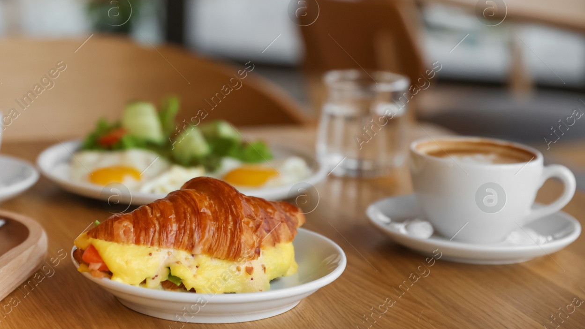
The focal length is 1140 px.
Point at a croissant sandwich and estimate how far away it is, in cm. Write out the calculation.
Position in the image: (195, 241)
Endpoints: (76, 249), (294, 234)
Apparent size = √((294 − 76)² + (249 − 234)²) = 219 px
Physical size ≈ 13.2 cm
Depth = focal length × physical size ÷ apparent size = 1140 × 13.2 ÷ 219 = 68.7 cm
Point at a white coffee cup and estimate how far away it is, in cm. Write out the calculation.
Position in the image: (482, 186)
Endpoints: (412, 178), (572, 195)
Apparent size = √((572 − 412)² + (195 − 178)²) = 161 px
Physical size ≈ 11.3 cm
Depth = focal length × physical size ÷ apparent size = 1140 × 11.3 ÷ 161 = 80.0 cm
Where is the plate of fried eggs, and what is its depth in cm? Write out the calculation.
Position in the image: (170, 176)
Endpoints: (41, 172), (325, 176)
Apparent size = √((325 − 41)² + (176 − 172)²) = 284 px
Physical size ≈ 22.8 cm
Depth = focal length × physical size ÷ apparent size = 1140 × 22.8 ÷ 284 = 91.5 cm
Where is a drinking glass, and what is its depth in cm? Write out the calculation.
Position in the image: (363, 122)
Endpoints: (354, 175), (373, 71)
Apparent size = √((373 − 354)² + (175 − 71)²) = 106 px
Physical size ≈ 9.5 cm
Depth = focal length × physical size ÷ apparent size = 1140 × 9.5 ÷ 106 = 102.2 cm
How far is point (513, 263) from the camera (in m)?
0.792
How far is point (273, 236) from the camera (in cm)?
70.6
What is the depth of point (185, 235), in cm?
68.5
